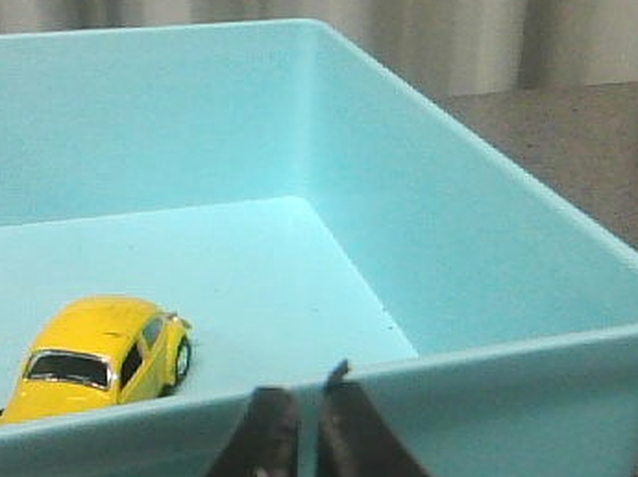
What is the depth value of point (248, 232), in millimeters? Number only.
459
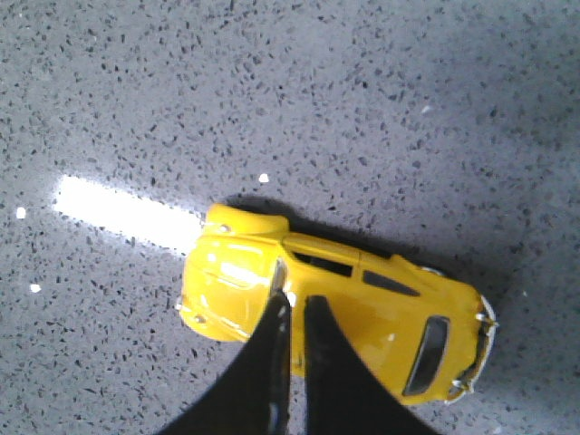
What is the depth value of point (284, 384), in millimeters? Number only.
108
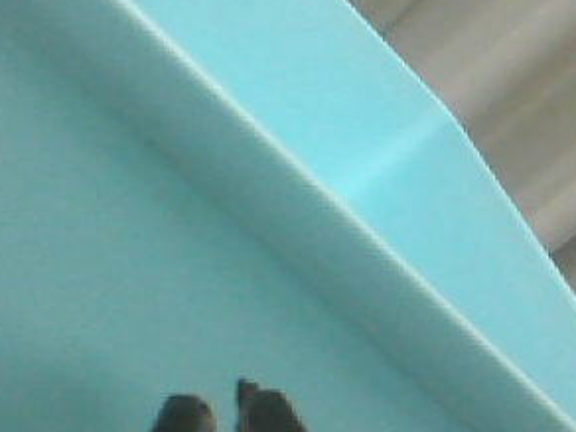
What is the depth value of point (377, 91), in millimeters? Number only.
458
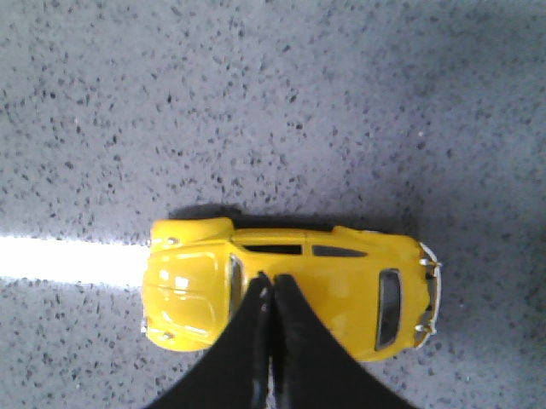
What is the depth value of point (509, 265), in millimeters? Number only.
170
